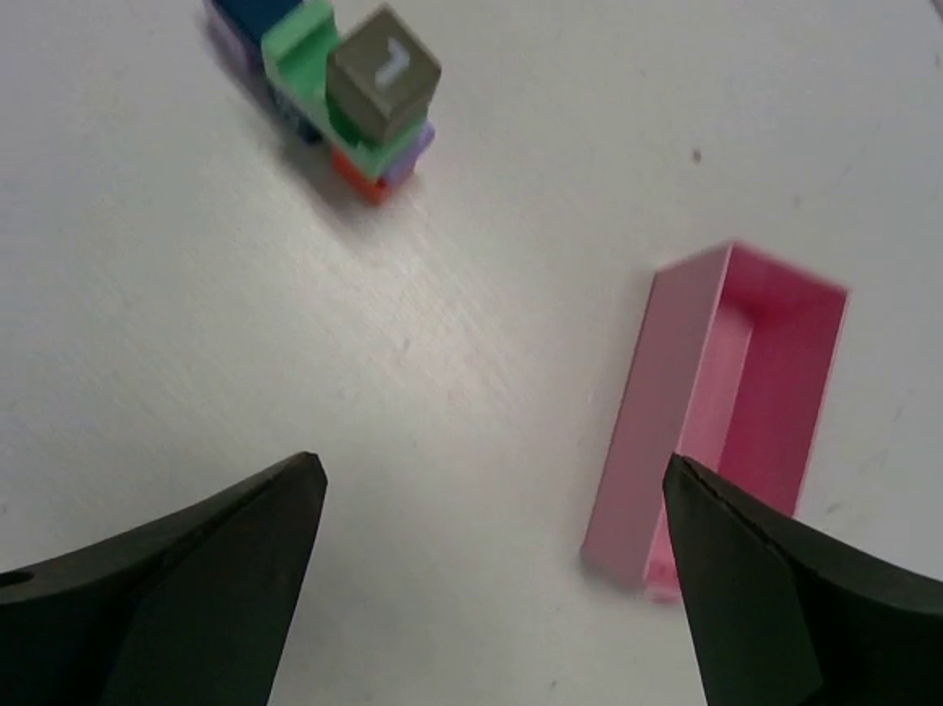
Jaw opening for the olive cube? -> 0.039 meters.
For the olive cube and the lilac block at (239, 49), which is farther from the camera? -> The lilac block.
